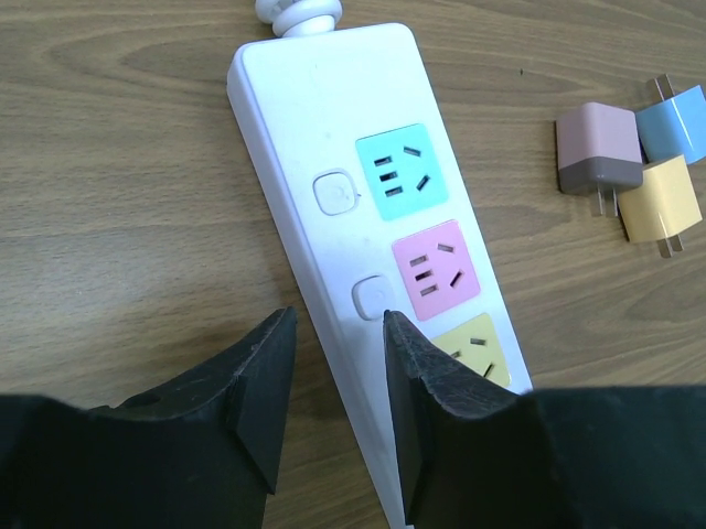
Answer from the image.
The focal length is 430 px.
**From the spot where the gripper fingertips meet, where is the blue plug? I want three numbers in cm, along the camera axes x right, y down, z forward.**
(19.9, -10.4, 11.0)

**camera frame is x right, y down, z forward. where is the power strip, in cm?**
(-0.7, -6.0, 16.3)

